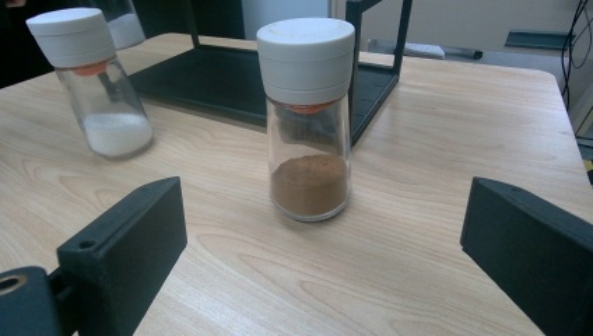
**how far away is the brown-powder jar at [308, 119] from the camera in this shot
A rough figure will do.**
The brown-powder jar at [308, 119] sits about 0.17 metres away.

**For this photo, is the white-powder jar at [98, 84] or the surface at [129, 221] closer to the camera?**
The surface at [129, 221], by the look of it.

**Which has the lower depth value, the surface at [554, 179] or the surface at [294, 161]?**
The surface at [294, 161] is closest.

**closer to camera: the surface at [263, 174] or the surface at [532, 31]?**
The surface at [263, 174] is the nearer one.

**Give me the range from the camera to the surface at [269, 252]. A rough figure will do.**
It's about 0.19 metres away.

